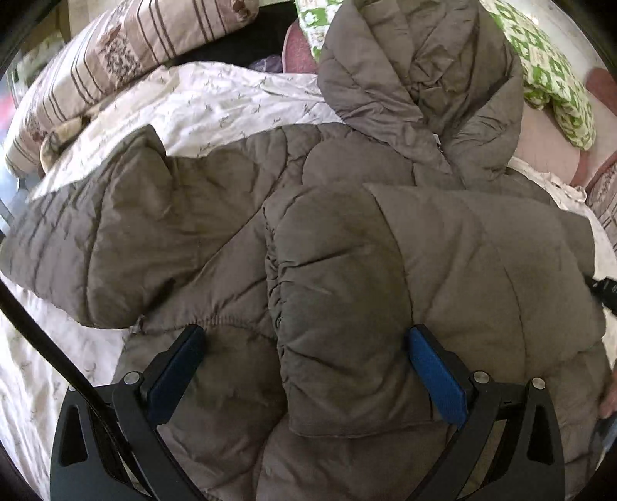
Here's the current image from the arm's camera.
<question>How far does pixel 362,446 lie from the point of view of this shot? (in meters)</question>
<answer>Roughly 0.077 meters.</answer>
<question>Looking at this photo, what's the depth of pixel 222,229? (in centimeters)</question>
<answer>Roughly 14.4 centimeters.</answer>
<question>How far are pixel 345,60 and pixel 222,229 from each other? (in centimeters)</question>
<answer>~22.3 centimeters</answer>
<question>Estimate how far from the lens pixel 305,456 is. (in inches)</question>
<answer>Maybe 3.0 inches.</answer>
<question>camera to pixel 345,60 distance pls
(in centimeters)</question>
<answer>It's about 19.0 centimeters away.</answer>
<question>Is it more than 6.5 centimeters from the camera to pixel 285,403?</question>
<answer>Yep.</answer>
